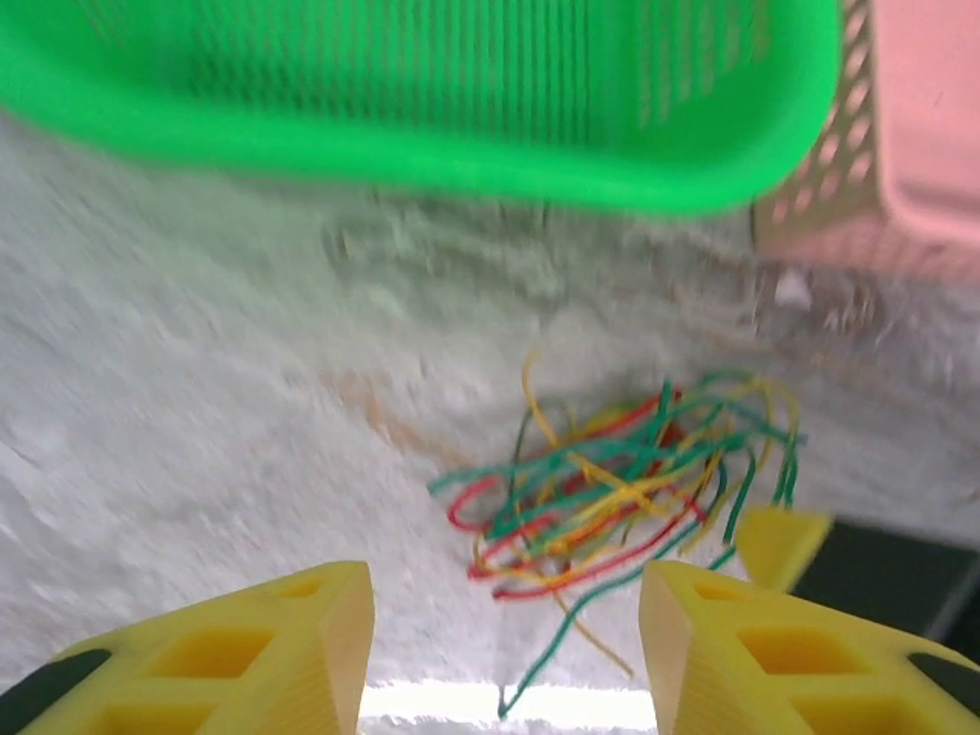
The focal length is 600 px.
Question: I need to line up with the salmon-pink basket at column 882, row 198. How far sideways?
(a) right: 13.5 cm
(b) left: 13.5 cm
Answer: a

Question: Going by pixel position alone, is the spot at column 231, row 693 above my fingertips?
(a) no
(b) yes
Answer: a

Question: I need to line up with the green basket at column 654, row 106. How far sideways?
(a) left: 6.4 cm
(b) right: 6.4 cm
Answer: b

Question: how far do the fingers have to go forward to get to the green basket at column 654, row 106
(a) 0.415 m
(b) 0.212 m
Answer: b

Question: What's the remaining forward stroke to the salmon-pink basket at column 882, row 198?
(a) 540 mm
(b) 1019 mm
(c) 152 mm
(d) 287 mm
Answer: c

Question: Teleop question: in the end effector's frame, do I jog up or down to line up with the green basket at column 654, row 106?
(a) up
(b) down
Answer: a

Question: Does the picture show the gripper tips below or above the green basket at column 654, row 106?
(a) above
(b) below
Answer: b

